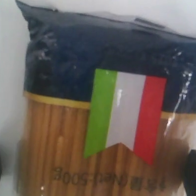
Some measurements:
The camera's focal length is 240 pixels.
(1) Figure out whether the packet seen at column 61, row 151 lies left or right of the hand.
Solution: Left
